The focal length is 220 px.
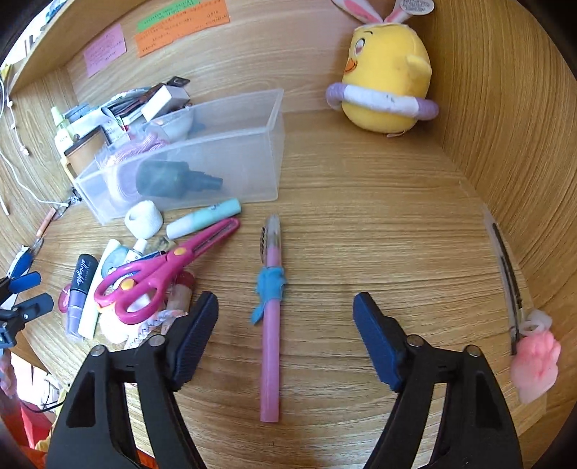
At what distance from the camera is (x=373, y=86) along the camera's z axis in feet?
0.664

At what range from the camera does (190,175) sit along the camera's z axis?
0.184m

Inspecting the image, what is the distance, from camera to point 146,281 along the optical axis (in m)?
0.118

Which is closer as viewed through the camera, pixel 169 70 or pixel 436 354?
pixel 436 354

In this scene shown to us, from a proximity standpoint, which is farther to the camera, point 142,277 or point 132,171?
point 132,171

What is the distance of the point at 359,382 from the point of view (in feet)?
0.320

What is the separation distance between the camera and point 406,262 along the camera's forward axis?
143 millimetres

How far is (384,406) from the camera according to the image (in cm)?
8.5

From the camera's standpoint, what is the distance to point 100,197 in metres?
0.201

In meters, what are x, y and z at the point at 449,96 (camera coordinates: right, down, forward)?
(0.220, -0.190, 0.188)

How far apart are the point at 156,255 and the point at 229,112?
23.1 cm

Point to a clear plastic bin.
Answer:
(230,158)

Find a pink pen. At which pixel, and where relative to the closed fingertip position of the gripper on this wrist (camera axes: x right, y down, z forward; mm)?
[271, 324], offset (-8, 12, -9)

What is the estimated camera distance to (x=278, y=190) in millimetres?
217

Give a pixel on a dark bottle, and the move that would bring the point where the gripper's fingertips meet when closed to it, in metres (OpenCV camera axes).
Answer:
[173,180], offset (-0.107, -0.092, 0.059)

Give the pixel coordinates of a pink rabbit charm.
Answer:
[537,364]

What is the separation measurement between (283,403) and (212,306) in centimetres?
6.5

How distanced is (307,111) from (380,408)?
445 mm

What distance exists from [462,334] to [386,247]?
0.088 meters

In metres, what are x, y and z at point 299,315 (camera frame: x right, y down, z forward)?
(0.009, 0.047, 0.131)

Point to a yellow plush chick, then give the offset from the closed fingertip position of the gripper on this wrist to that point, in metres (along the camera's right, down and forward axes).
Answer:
(386, 83), offset (0.118, -0.219, 0.064)

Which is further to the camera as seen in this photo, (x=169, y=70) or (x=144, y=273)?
(x=169, y=70)
